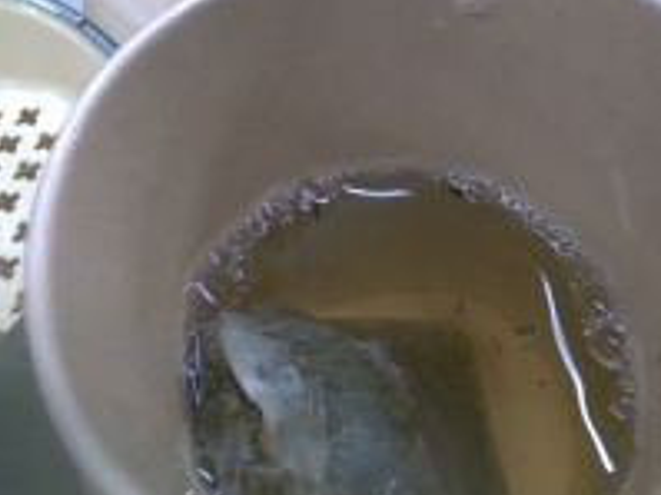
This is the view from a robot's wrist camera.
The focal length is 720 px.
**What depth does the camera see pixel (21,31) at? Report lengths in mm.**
202 millimeters

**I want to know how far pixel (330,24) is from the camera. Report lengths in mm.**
107 millimeters

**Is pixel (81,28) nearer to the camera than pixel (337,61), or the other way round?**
pixel (337,61)

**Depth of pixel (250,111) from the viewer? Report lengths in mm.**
107 millimeters

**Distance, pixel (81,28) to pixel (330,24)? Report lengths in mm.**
112 millimeters

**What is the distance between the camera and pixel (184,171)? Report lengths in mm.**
98 millimeters

